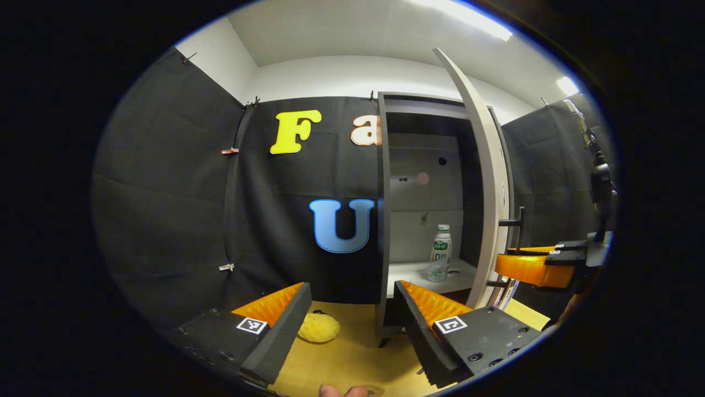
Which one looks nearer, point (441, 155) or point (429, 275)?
point (429, 275)

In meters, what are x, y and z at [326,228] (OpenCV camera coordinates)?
(-0.125, 0.157, 0.876)

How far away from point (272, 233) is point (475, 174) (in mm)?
969

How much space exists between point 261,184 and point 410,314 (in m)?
0.897

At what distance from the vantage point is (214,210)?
2.078 ft

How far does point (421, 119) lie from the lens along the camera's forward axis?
0.484 meters

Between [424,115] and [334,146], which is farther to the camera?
[334,146]

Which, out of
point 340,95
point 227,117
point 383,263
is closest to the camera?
point 383,263

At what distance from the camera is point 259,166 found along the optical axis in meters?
0.813

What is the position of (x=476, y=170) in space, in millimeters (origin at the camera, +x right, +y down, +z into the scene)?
(470, -133, 533)

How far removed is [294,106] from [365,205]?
2.566 feet

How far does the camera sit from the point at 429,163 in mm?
689

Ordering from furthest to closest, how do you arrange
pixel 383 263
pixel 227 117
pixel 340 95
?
pixel 340 95
pixel 227 117
pixel 383 263

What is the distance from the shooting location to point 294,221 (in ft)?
2.800

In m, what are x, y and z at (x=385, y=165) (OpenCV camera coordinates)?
(0.078, -0.093, 0.394)

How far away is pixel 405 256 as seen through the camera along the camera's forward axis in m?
0.684

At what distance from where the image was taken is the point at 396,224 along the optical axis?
691 millimetres

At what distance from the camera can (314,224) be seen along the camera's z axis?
869 mm

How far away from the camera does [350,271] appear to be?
870 millimetres

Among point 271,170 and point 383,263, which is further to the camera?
point 271,170

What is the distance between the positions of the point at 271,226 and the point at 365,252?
19.88 inches

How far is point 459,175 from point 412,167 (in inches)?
8.95

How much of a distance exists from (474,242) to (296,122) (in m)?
1.090
